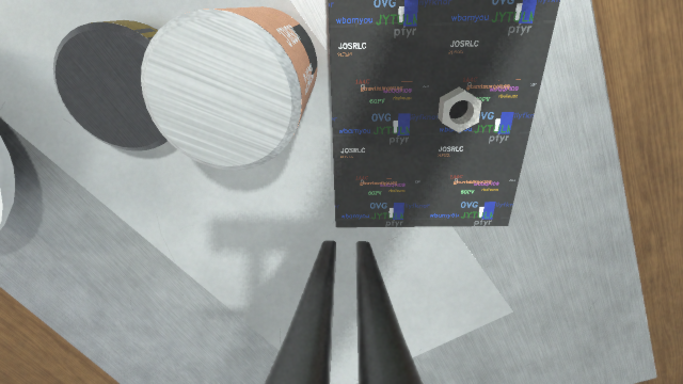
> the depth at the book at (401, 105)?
26.3 centimeters
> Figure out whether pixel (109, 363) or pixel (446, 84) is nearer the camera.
Pixel (446, 84)
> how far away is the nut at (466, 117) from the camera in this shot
25.9 centimeters
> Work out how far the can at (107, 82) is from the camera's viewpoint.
23.5 centimeters
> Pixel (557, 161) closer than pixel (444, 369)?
Yes
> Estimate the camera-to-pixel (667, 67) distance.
98.5 centimeters
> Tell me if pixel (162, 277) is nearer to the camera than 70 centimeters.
Yes
